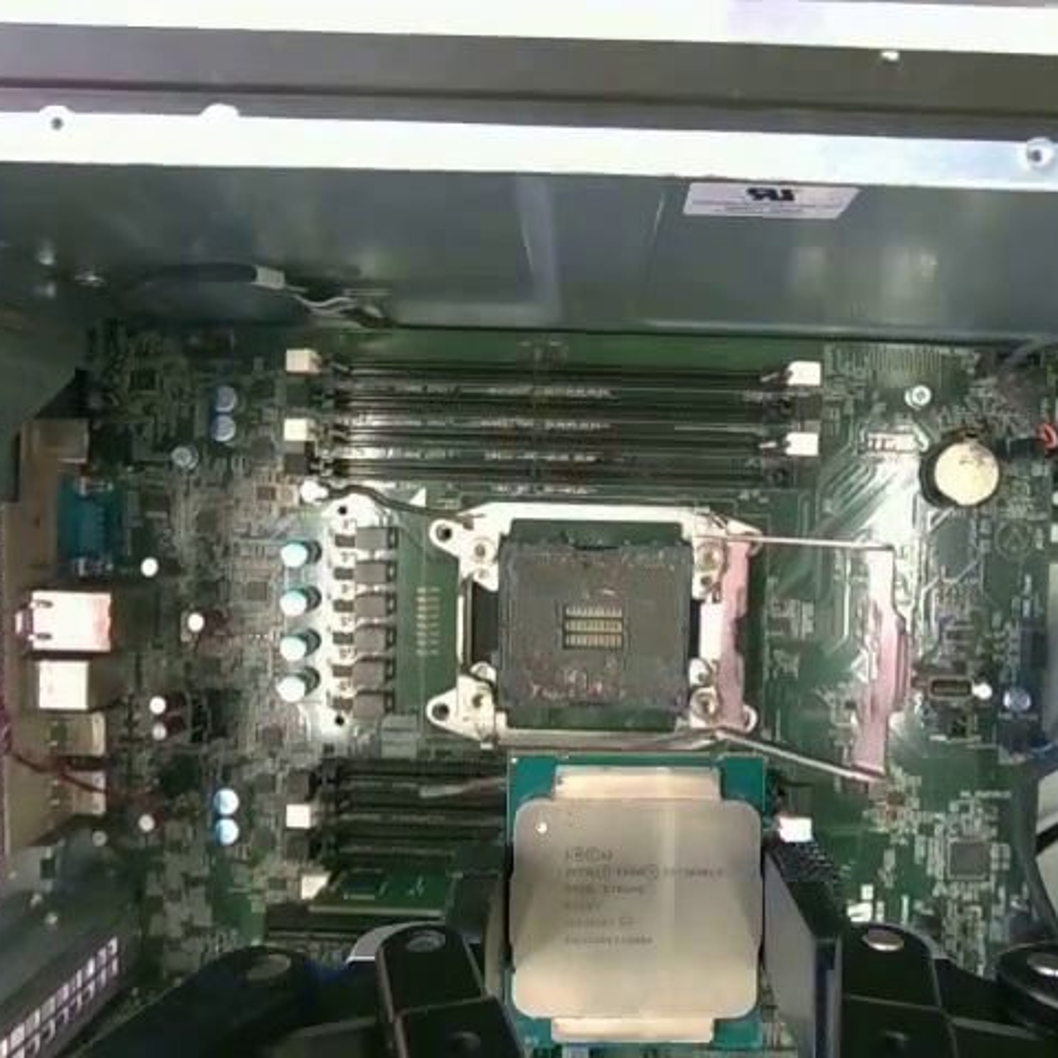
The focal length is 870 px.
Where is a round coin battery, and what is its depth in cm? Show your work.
Location: (957, 468)
Opposite edges: (920, 471), (1001, 471)
Size in the image = 1001 − 920 = 81 px
Actual size ≈ 2.5 cm
Distance = focal length × actual size ÷ size in the image = 870 × 2.5 ÷ 81 = 26.9 cm
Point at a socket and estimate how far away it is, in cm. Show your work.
Location: (583, 627)
Opposite edges: (459, 622), (743, 622)
Size in the image = 743 − 459 = 284 px
Actual size ≈ 8.8 cm
Distance = focal length × actual size ÷ size in the image = 870 × 8.8 ÷ 284 = 27.0 cm
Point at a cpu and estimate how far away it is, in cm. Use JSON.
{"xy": [633, 895], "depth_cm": 14.5}
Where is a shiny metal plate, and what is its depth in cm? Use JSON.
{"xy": [882, 662], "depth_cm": 27.5}
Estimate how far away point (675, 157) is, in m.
0.124
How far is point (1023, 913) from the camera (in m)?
0.280
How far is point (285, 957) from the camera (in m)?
0.101
